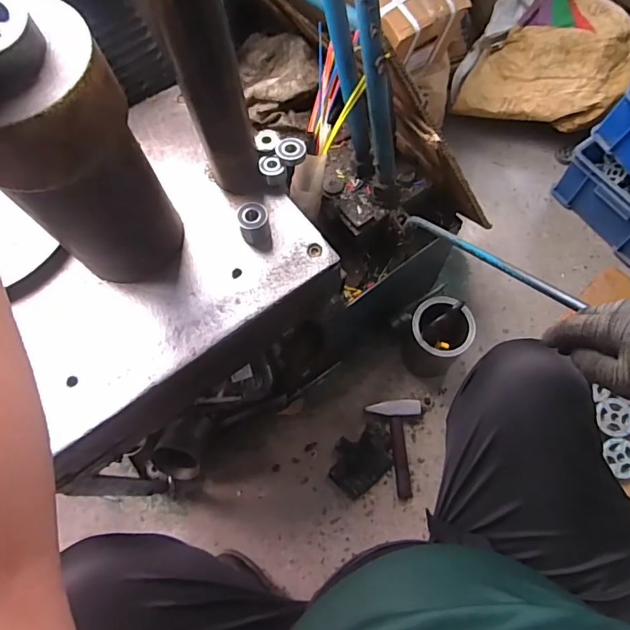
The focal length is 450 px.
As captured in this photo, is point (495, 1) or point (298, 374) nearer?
point (298, 374)

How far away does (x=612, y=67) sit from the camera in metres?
1.09

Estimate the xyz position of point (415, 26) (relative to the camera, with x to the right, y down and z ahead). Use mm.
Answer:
(200, -563, 884)

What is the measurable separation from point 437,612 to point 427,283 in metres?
0.75

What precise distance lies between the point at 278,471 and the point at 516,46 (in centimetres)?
122.0

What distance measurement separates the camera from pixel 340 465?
0.90 meters

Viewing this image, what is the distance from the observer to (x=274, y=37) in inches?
34.90

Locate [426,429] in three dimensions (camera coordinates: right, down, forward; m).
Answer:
(0.240, 0.245, 0.936)

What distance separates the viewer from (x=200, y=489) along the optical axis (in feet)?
2.97

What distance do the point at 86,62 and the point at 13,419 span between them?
0.28 meters

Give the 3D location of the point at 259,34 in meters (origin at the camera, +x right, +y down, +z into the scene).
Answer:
(-0.105, -0.545, 0.911)

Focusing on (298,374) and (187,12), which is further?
(298,374)

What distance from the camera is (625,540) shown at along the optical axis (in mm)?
462

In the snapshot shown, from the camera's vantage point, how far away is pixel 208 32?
0.43 meters

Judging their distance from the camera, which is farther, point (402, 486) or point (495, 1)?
point (495, 1)

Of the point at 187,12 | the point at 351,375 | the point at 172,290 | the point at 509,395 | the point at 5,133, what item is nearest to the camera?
the point at 5,133

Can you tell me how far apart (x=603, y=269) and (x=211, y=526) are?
1.06 metres

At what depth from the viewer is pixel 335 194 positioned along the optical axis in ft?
2.40

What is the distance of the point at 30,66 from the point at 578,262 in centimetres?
112.4

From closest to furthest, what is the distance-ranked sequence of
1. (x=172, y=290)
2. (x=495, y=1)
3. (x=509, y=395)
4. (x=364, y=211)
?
(x=509, y=395), (x=172, y=290), (x=364, y=211), (x=495, y=1)

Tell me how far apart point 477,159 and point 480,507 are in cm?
102.5

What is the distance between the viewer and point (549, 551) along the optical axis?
461 mm

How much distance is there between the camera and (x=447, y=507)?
535mm
